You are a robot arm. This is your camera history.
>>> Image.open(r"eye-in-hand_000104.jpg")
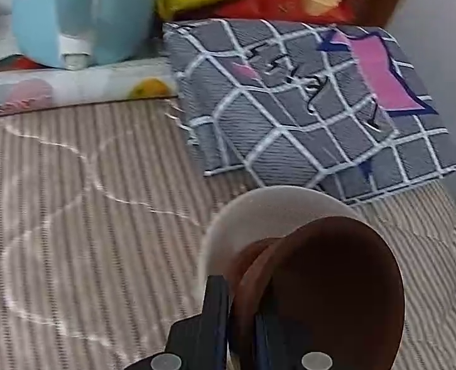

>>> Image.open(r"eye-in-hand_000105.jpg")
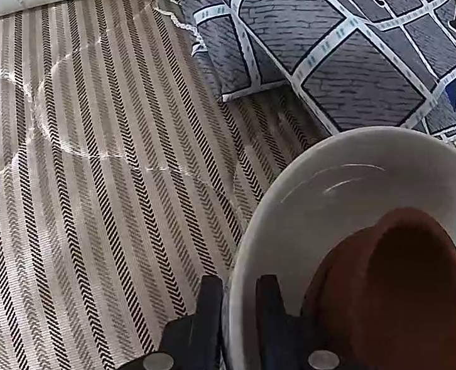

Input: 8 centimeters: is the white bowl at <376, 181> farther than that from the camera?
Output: Yes.
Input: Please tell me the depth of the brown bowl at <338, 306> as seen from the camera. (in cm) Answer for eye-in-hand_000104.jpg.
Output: About 13.0 centimeters.
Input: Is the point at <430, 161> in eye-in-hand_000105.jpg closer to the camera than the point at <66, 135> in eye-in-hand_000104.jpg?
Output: Yes.
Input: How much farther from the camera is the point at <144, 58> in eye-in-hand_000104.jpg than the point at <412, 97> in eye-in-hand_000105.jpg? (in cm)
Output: 23.4 centimeters.
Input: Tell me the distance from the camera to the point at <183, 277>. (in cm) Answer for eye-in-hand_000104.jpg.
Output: About 24.8 centimeters.
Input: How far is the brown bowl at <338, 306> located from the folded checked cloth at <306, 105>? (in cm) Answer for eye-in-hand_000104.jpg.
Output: About 22.7 centimeters.
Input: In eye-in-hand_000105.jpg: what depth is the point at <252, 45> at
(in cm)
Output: About 17.1 centimeters.
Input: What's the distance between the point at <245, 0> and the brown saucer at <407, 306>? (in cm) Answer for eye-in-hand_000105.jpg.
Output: About 13.3 centimeters.
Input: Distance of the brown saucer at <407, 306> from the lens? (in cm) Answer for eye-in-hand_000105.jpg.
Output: About 11.5 centimeters.
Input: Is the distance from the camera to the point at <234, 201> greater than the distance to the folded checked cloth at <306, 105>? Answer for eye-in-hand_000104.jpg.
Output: No.
